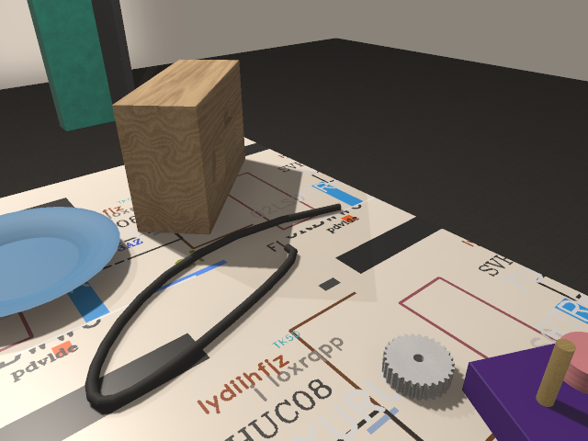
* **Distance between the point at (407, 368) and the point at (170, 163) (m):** 0.224
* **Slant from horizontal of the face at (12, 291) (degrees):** 0
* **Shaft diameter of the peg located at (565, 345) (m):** 0.008
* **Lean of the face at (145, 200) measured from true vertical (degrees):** 0
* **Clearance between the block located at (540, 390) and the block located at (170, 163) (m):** 0.223
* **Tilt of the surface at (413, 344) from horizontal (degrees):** 0
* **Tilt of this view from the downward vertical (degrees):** 60
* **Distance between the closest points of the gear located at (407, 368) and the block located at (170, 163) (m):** 0.181
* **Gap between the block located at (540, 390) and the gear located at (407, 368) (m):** 0.006
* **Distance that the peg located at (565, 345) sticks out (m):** 0.035
